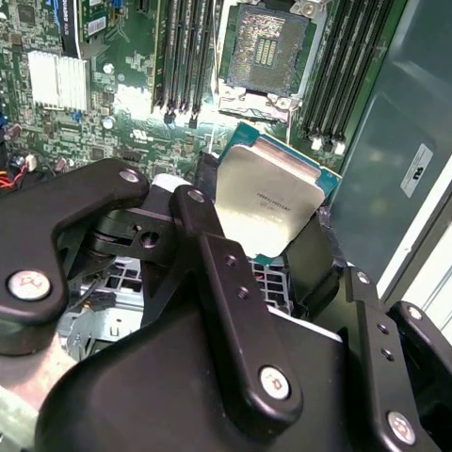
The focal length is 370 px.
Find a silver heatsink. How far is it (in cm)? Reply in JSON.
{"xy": [57, 77], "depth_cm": 29.6}
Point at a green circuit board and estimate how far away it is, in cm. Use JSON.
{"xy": [59, 136], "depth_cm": 33.3}
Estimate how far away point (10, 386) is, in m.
0.057
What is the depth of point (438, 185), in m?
0.182
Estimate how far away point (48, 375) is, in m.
0.061
